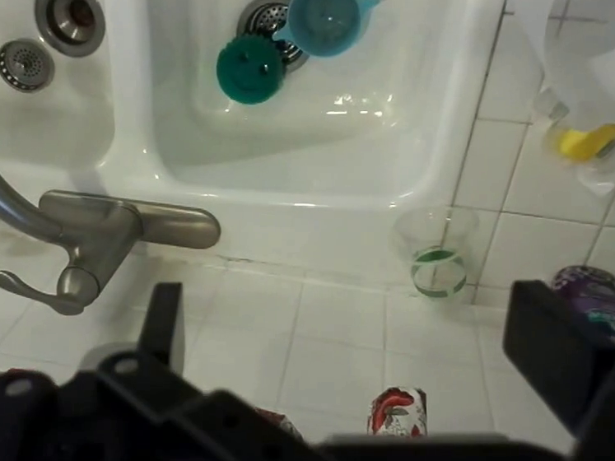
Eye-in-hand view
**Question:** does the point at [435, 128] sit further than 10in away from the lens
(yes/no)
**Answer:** Yes

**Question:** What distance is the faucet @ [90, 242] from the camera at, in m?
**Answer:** Around 0.696m

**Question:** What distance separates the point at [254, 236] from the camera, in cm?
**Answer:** Around 80.0cm

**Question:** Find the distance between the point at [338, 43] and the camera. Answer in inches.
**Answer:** Around 31.2in

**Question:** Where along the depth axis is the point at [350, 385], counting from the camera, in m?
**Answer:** Around 0.674m

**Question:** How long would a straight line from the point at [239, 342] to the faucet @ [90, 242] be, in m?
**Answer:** Around 0.214m

